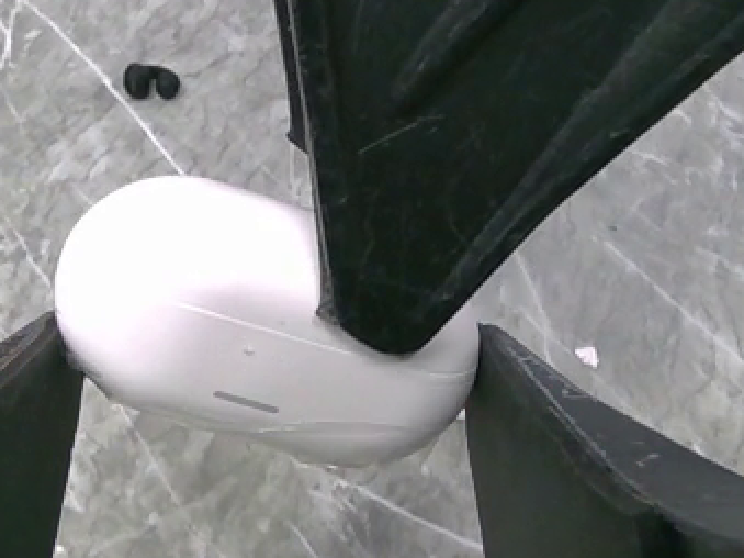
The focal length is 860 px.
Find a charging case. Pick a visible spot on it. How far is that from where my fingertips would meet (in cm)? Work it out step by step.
Where the fingertips would meet: at (279, 338), depth: about 14.9 cm
Charging case: at (187, 291), depth: about 12.2 cm
Forward = object depth - fingertip depth = 12.2 - 14.9 = -2.7 cm
Right of the fingertips: about -1.2 cm
Down from the fingertips: about -1.0 cm
Straight-line distance = sqrt(forward^2 + right^2 + down^2) = sqrt((-2.7)^2 + (-1.2)^2 + (-1.0)^2) = 3.1 cm
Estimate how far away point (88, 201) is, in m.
0.375
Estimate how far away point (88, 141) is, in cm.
39.8
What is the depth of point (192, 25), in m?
0.451
